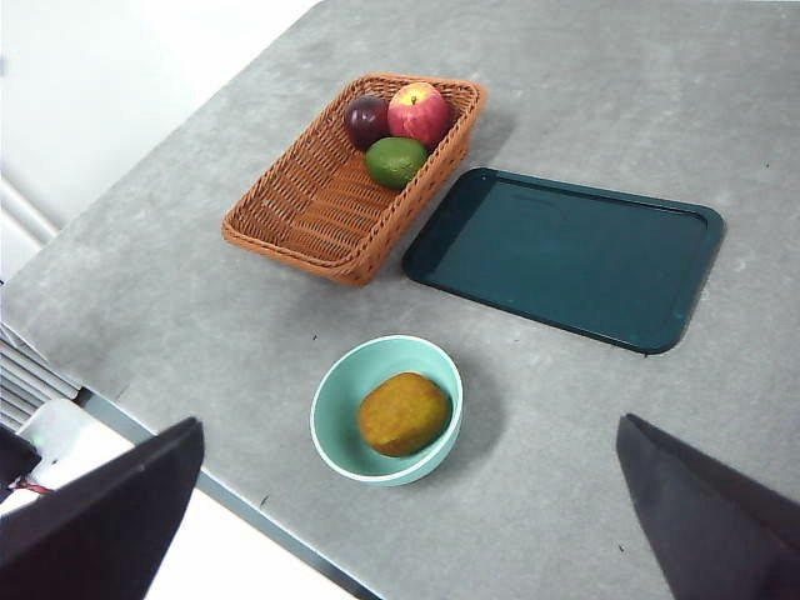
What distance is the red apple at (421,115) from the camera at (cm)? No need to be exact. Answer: It's 61 cm away.
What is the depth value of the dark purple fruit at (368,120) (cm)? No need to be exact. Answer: Around 64 cm.
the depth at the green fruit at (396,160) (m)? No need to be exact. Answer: Close to 0.59 m.
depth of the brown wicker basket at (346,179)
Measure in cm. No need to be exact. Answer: I'd say 67 cm.
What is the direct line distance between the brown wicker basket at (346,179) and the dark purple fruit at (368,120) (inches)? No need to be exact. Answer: The distance is about 3 in.
